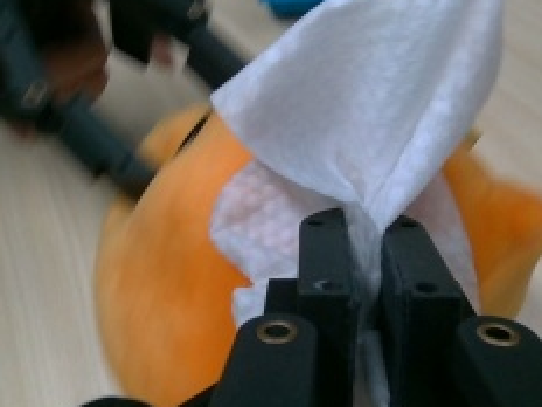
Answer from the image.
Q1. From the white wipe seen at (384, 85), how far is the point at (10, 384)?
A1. about 19.3 centimeters

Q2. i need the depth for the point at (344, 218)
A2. about 9.5 centimeters

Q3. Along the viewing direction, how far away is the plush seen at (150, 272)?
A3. about 11.8 centimeters

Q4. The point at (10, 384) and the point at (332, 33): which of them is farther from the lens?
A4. the point at (10, 384)

